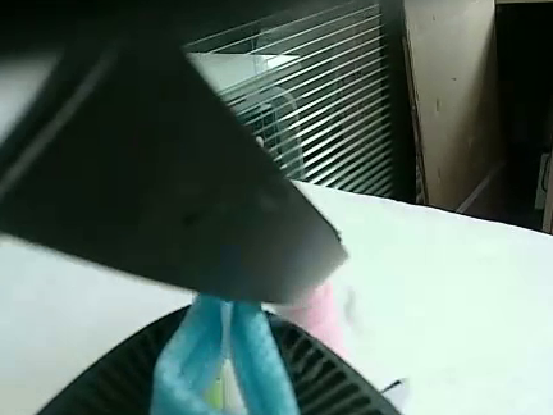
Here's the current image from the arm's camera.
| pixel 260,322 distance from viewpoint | 11.6 centimetres |
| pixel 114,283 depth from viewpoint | 35.7 centimetres |
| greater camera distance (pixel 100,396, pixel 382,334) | pixel 382,334 |
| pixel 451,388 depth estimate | 27.6 centimetres |
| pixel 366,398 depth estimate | 9.9 centimetres |
